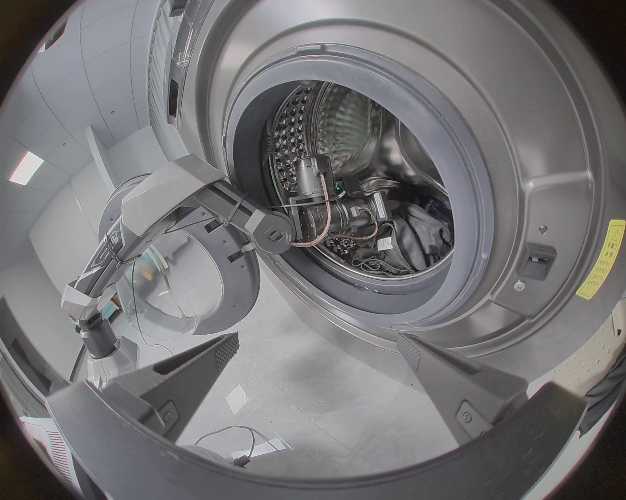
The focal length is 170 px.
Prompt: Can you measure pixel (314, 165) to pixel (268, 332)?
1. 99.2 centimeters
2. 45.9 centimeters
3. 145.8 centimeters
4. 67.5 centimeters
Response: 4.

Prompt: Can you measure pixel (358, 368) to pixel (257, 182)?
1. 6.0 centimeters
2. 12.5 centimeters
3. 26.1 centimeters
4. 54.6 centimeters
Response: 4.

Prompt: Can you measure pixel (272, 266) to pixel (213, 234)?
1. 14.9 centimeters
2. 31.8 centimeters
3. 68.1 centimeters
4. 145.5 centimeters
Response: 1.

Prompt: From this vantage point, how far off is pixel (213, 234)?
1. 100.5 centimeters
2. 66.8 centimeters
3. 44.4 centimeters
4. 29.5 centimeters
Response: 4.

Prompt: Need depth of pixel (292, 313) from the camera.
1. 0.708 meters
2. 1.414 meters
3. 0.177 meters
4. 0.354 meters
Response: 1.

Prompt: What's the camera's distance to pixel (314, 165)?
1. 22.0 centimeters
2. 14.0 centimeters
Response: 1.

